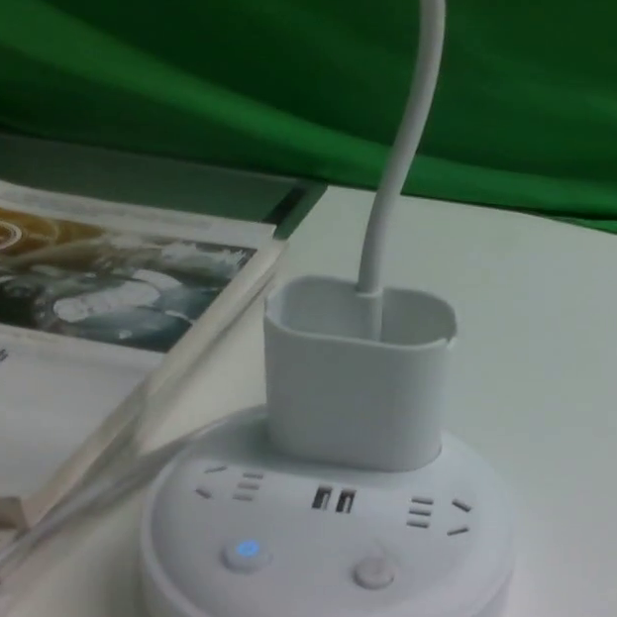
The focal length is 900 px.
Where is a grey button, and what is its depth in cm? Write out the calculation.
Location: (248, 555)
Endpoints: (223, 556), (271, 556)
Apparent span = 271 - 223 = 48 px
Real span ≈ 1.5 cm
Depth = focal length · real span / apparent span = 900 · 1.5 / 48 = 28.1 cm
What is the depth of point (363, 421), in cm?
32.4
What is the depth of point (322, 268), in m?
0.540
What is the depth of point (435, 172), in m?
0.647
